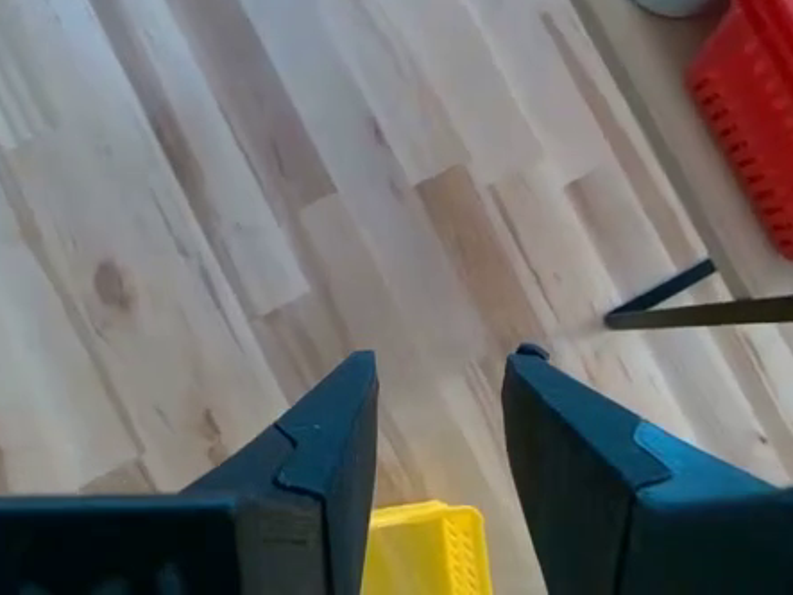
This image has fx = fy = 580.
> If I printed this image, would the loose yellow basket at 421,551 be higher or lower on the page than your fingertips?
lower
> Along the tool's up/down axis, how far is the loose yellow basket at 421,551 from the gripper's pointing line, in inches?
8.3 down
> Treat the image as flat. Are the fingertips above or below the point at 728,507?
above
